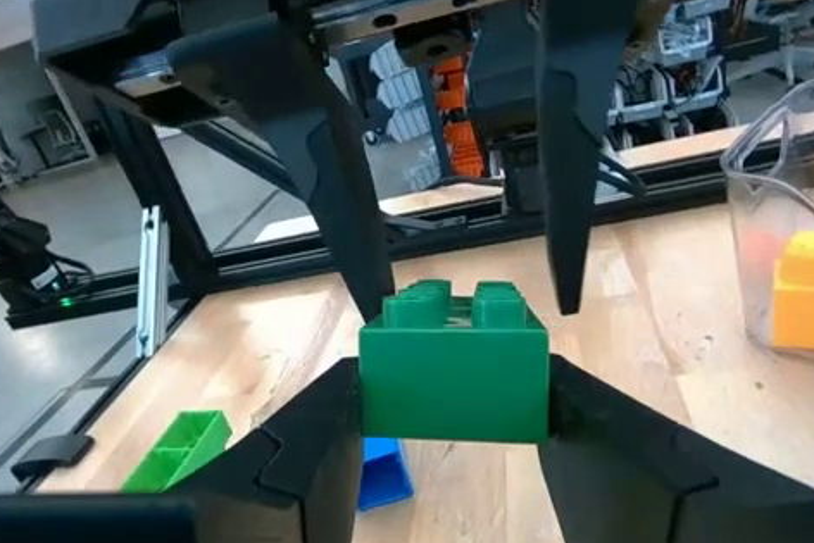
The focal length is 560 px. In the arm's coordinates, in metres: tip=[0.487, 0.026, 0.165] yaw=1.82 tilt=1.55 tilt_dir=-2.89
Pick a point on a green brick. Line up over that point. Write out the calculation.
Green brick: pixel (450, 349)
Where the gripper would land: (445, 375)
Error right in the image ≈ 0.003 m
Error up in the image ≈ -0.011 m (measured parallel to the ground, though from here the point appears above the landing spot)
Image right, in the arm's axes = (cos(yaw), sin(yaw)) = (cos(1.82), sin(1.82)) = (-0.247, 0.969)
Image up, in the arm's axes = (-sin(yaw), cos(yaw)) = (-0.969, -0.247)
Move = error right · image right + error up · image up = 0.003 · (-0.247, 0.969) + (-0.011) · (-0.969, -0.247) = (0.010, 0.006) m
Goal = tip + move = (0.487, 0.026) + (0.010, 0.006) = (0.497, 0.032) m
Distance to move = √(0.010² + 0.006²) = 0.012 m
Already lined up (within 0.02 m)? 0.012 < 0.02, so yes
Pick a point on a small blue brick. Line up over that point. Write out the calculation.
Small blue brick: pixel (385, 480)
Where the gripper would land: (445, 375)
Error right in the image ≈ -0.051 m
Error up in the image ≈ 0.132 m (measured parallel to the ground, though from here the point appears below the landing spot)
Image right, in the arm's axes = (cos(yaw), sin(yaw)) = (cos(1.82), sin(1.82)) = (-0.247, 0.969)
Image up, in the arm's axes = (-sin(yaw), cos(yaw)) = (-0.969, -0.247)
Move = error right · image right + error up · image up = -0.051 · (-0.247, 0.969) + 0.132 · (-0.969, -0.247) = (-0.115, -0.082) m
Goal = tip + move = (0.487, 0.026) + (-0.115, -0.082) = (0.372, -0.056) m
Distance to move = √((-0.115)² + (-0.082)²) = 0.141 m
Already lined up (within 0.02 m)? 0.141 ≥ 0.02, so no
